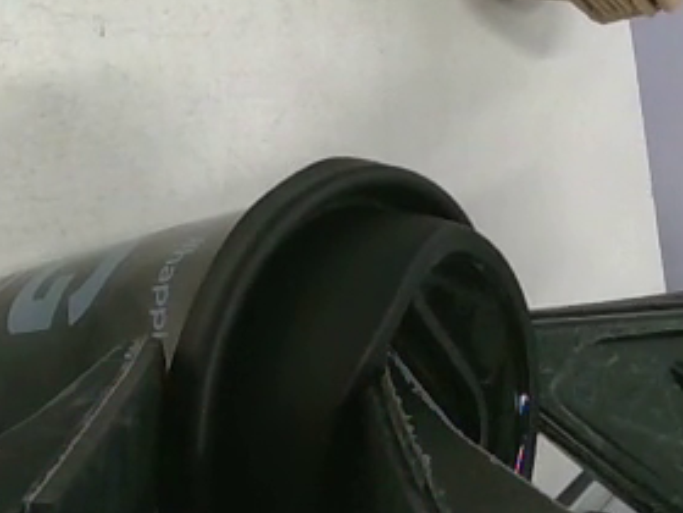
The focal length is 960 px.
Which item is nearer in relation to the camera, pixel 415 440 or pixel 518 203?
pixel 415 440

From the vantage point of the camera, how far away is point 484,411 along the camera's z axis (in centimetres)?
17.1

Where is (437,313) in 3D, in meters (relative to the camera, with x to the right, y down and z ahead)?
(0.016, 0.010, 0.164)

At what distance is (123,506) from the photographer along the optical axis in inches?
4.58

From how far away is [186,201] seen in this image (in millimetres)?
266

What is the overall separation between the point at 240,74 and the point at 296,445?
17.4cm

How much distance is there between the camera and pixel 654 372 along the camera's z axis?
7.69 inches

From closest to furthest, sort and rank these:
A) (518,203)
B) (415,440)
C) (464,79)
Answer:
(415,440) → (464,79) → (518,203)

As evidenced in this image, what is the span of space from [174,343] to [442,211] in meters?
0.06

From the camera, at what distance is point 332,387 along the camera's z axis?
13.4cm

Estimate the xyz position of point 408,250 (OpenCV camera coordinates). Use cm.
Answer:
(1.0, -0.1, 14.9)

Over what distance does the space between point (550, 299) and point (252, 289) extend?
333mm

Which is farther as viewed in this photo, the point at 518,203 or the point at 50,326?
the point at 518,203

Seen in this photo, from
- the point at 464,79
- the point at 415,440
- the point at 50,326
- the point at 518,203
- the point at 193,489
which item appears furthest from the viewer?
the point at 518,203

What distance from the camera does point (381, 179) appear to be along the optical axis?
164 mm

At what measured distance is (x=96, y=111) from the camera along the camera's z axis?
0.790ft

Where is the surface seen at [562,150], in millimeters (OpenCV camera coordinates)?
(108, -52, 479)

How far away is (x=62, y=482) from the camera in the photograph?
9.0 centimetres

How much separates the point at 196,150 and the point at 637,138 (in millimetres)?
368

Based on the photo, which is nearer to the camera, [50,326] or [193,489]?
[193,489]

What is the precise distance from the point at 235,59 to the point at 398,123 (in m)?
0.09

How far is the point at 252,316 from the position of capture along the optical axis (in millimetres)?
144

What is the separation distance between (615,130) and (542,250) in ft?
0.41
